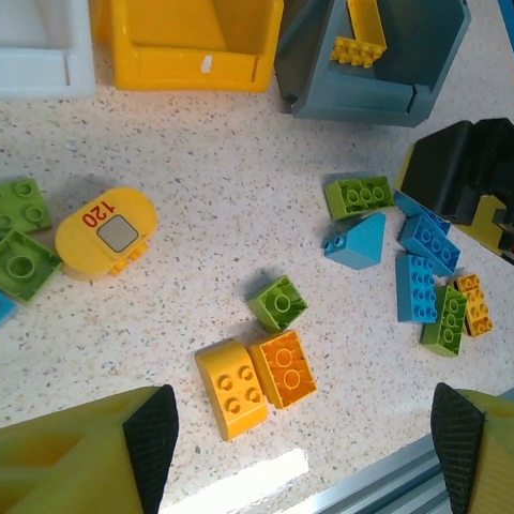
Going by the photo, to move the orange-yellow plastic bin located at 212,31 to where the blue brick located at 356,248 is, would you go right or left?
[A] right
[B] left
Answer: A
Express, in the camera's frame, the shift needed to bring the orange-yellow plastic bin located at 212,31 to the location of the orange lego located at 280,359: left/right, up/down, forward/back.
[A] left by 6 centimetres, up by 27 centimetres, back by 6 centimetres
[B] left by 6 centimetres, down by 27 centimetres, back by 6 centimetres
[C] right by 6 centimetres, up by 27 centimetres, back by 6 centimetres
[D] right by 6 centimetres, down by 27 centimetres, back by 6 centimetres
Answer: D
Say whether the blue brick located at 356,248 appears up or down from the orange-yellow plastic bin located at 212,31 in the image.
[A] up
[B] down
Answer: B
